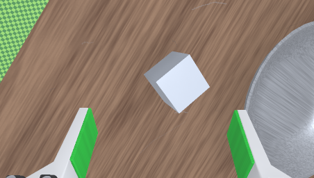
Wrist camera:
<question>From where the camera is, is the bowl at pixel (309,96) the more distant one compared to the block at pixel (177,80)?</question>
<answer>Yes.</answer>
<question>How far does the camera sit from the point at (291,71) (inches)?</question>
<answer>9.3 in or so.</answer>
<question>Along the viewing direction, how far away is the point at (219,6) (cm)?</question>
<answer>19.5 cm.</answer>
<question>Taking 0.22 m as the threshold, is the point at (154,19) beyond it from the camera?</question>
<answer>No.</answer>
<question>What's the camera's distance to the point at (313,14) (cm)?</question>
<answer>Its depth is about 23.3 cm.</answer>
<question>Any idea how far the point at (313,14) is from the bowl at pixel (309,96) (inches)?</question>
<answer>About 3.6 in, straight-line.</answer>
